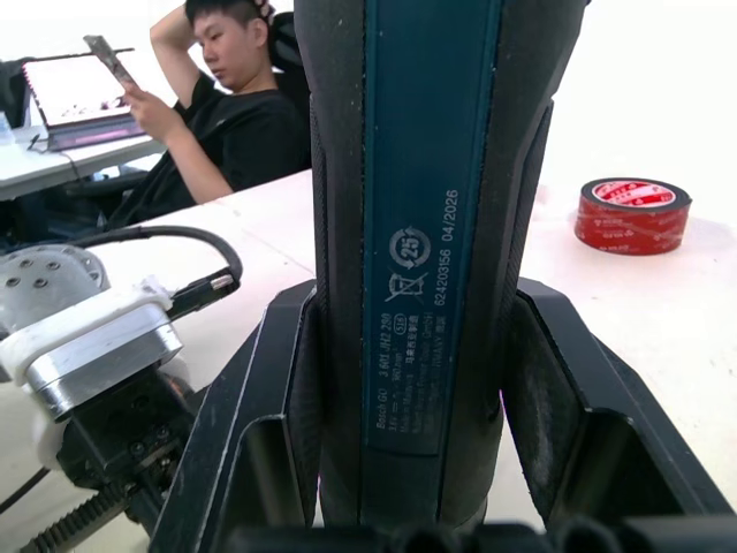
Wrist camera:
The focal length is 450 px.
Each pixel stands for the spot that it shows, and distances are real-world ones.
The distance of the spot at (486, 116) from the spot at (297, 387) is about 4 centimeters.
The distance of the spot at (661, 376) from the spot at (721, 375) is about 4 centimeters.
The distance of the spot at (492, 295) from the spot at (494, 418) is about 3 centimeters.
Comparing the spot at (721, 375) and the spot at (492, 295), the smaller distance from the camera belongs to the spot at (492, 295).
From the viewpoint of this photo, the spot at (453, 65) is 6 centimeters away.
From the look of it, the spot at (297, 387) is 6 centimeters from the camera.
